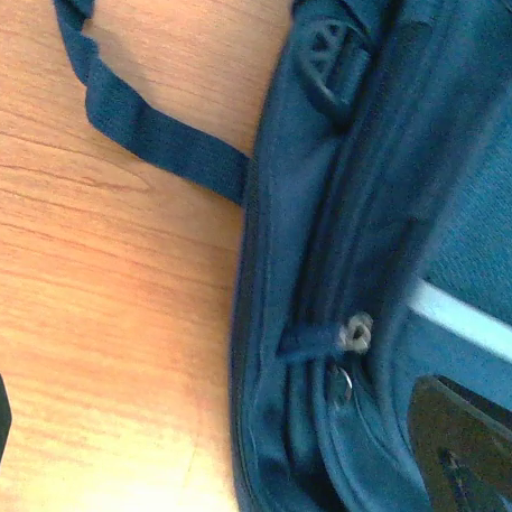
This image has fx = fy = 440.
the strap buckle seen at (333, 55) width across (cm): 2.7
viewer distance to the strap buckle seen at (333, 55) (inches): 6.5
